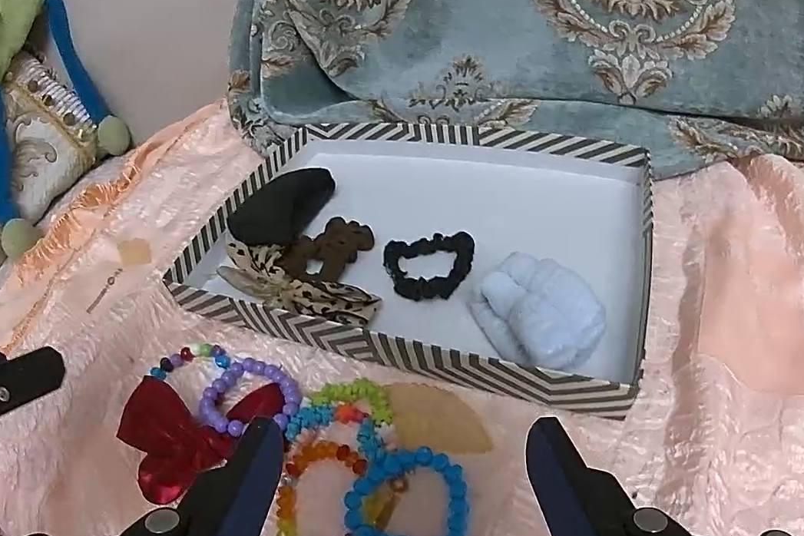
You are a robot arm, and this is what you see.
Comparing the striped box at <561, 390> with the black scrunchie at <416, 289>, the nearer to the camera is the striped box.
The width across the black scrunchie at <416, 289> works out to 5.8 cm.
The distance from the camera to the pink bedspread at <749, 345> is 22.9 cm.
